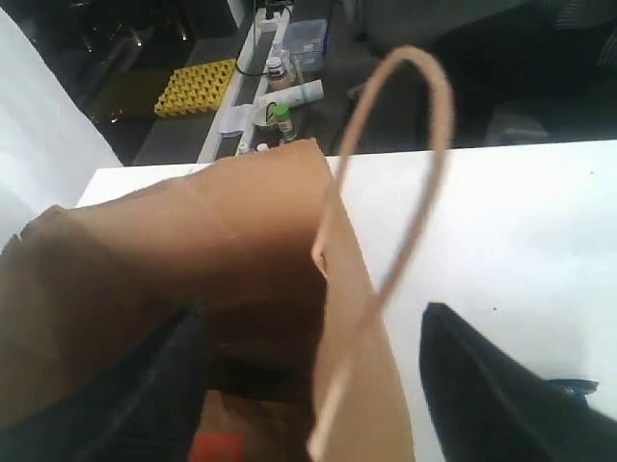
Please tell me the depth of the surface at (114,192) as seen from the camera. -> about 0.72 m
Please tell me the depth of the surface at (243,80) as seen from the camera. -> about 2.13 m
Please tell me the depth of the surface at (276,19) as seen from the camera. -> about 2.43 m
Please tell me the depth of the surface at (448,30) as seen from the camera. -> about 1.36 m
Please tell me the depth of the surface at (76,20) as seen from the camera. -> about 2.63 m
